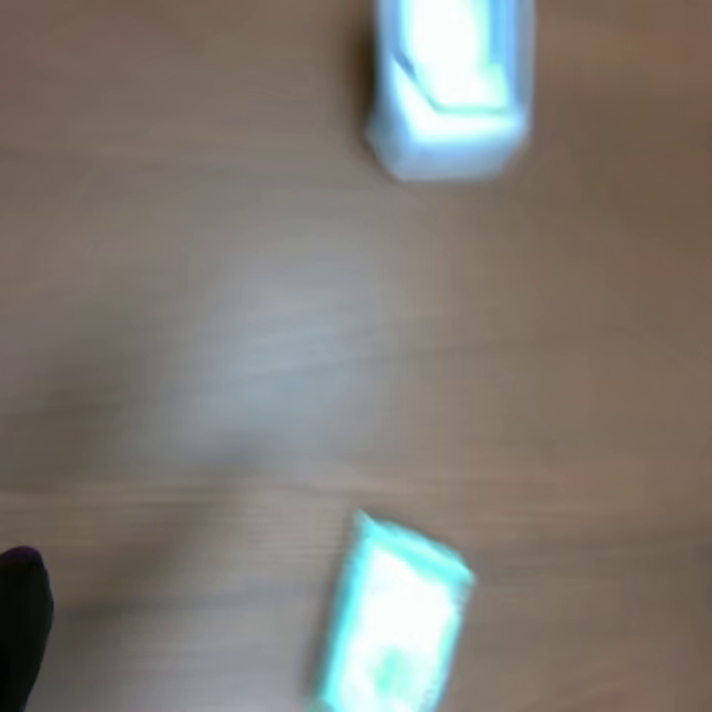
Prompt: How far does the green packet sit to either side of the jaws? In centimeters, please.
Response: Right: 1.8 centimetres.

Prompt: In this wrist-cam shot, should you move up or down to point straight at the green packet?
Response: Down.

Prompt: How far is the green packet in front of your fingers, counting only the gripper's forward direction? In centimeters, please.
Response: 24.8 centimetres.

